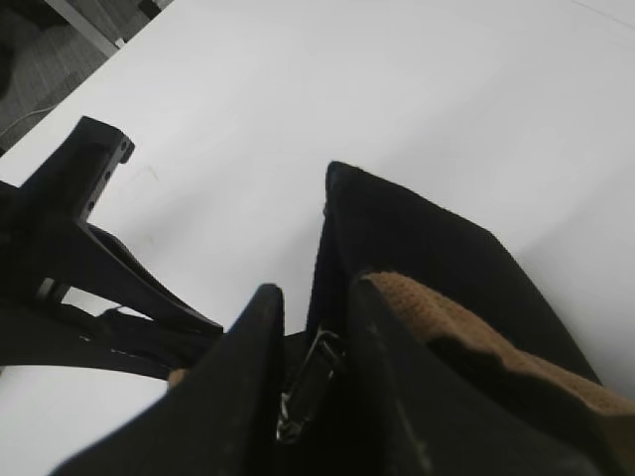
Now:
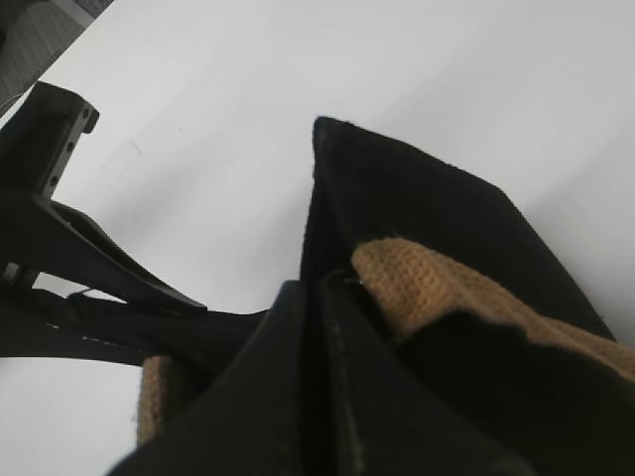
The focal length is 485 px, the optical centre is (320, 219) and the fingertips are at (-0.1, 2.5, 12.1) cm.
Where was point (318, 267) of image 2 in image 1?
[325, 294]
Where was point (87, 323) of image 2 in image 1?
[120, 338]
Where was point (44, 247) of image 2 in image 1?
[82, 266]
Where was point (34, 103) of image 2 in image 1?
[79, 135]
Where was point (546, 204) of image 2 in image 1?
[537, 248]
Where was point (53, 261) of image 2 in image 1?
[89, 279]
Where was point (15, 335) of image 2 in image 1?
[48, 344]
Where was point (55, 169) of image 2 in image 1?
[92, 195]
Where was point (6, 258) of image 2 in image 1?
[45, 274]
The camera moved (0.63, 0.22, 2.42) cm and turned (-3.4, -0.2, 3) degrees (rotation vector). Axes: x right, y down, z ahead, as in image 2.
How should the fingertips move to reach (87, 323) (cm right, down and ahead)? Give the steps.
In image 1: (120, 338)
Lens distortion: small
Corrected for the turn = (120, 338) rotated by (3.4, 0.2, -3) degrees = (130, 318)
Disparity in x = 130 − 87 = 43 px
Pixels from centre = 130 − 320 = -190 px
Depth = (focal length × move right − pixels from centre × move ahead) / disparity = (485 × 0.63 − (-190) × 2.42) / 43 = (305.55 − (-459.8)) / 43 = 765.35 / 43 = 17.8 cm
Right of the camera ≈ -8.4 cm
Down from the camera ≈ 3.8 cm
Offset = (right, down, depth) − fingertips = (-8.4, 3.8, 17.8) − (-0.1, 2.5, 12.1) = (-8.3, 1.3, 5.7) cm
Between the fingers? no
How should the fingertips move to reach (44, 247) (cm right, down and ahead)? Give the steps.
In image 1: (82, 266)
Lens distortion: small
Corrected for the turn = (82, 266) rotated by (3.4, 0.2, -3) degrees = (87, 249)
Disparity in x = 87 − 44 = 43 px
Pixels from centre = 87 − 320 = -233 px
Depth = (focal length × move right − pixels from centre × move ahead) / disparity = (485 × 0.63 − (-233) × 2.42) / 43 = (305.55 − (-563.86)) / 43 = 869.41 / 43 = 20.2 cm
Right of the camera = (x − centre x) × depth / focal length = (44 − 320) × 20.2 / 485 = -11.5 cm
Down from the camera = (y − centre y) × depth / focal length = (247 − 219) × 20.2 / 485 = 1.2 cm
Offset = (right, down, depth) − fingertips = (-11.5, 1.2, 20.2) − (-0.1, 2.5, 12.1) = (-11.4, -1.3, 8.1) cm
Between the fingers? no
